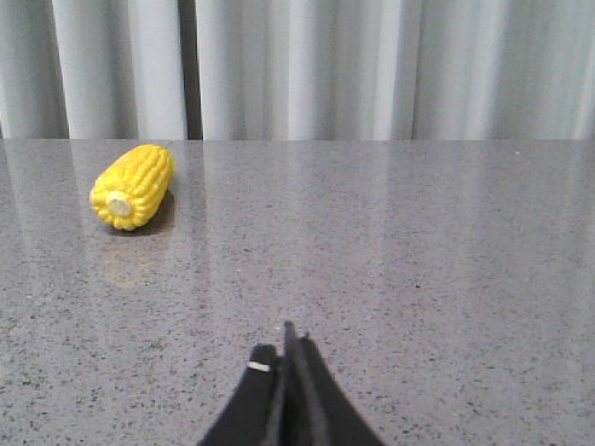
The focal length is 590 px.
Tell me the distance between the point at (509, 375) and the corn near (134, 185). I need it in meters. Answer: 0.295 m.
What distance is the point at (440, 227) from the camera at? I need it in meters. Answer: 0.484 m.
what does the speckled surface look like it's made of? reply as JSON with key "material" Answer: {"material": "speckled stone, possibly granite"}
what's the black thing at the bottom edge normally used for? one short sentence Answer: It looks like a gripper, which is normally used for grasping and picking up objects.
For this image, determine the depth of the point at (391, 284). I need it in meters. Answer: 0.388 m.
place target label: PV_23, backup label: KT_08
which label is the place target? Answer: PV_23
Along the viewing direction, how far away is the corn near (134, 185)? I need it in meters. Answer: 0.453 m.
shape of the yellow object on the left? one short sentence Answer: It's an elongated, rounded cylinder with a blunt end.
